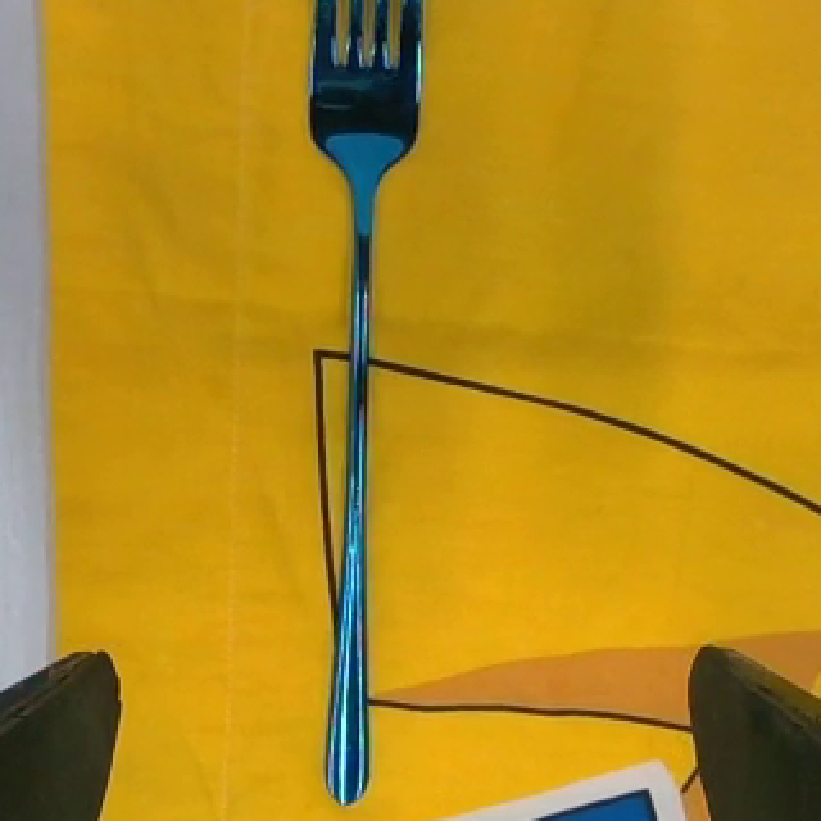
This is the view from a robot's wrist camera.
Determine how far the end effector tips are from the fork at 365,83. 135mm
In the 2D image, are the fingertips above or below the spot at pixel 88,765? above
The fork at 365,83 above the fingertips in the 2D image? yes
